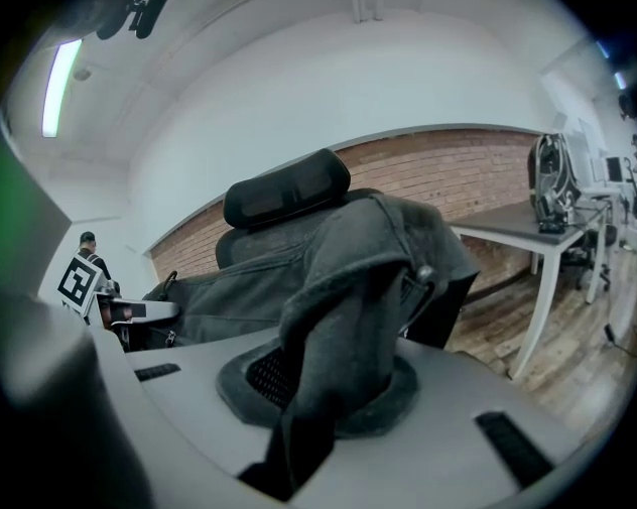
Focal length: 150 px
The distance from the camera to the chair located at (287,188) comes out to 38.6 centimeters.
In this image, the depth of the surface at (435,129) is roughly 68.3 centimeters.
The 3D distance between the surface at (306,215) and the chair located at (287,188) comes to 8.8 centimeters.
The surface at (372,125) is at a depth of 74.0 centimeters.
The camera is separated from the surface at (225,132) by 91.6 centimeters.
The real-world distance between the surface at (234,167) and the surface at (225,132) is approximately 35.2 centimeters.
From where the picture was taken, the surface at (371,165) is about 90.8 centimeters away.
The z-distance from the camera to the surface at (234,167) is 97.7 centimeters.
